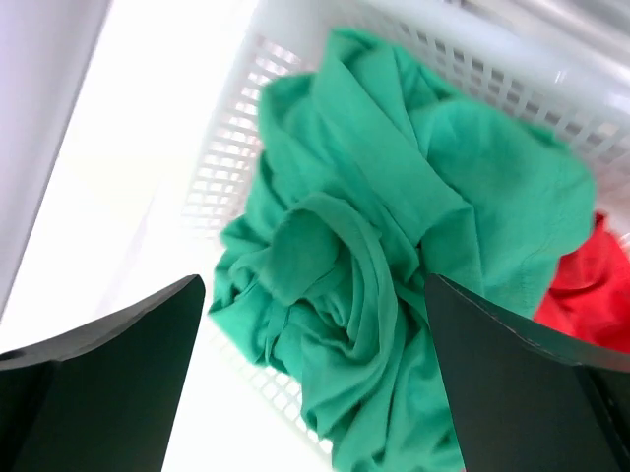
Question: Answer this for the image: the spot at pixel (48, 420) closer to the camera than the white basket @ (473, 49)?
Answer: yes

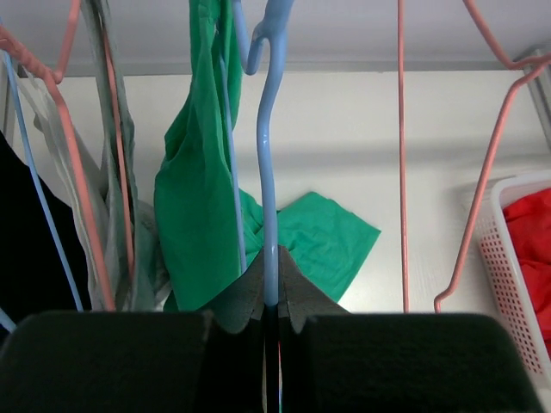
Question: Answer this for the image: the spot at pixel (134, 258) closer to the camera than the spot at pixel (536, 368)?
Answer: yes

